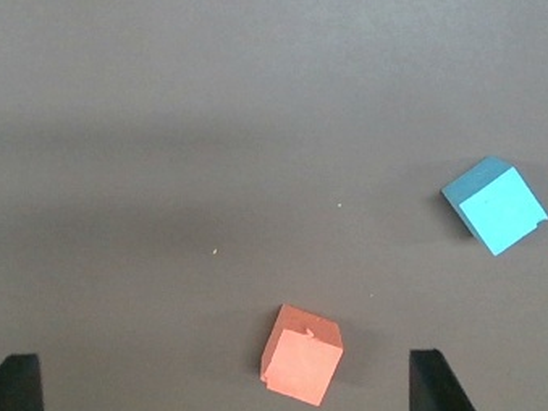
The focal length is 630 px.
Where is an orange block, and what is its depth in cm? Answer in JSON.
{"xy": [303, 351], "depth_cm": 57.2}
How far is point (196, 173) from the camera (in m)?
0.610
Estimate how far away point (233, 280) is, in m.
0.625
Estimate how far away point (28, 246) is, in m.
0.623
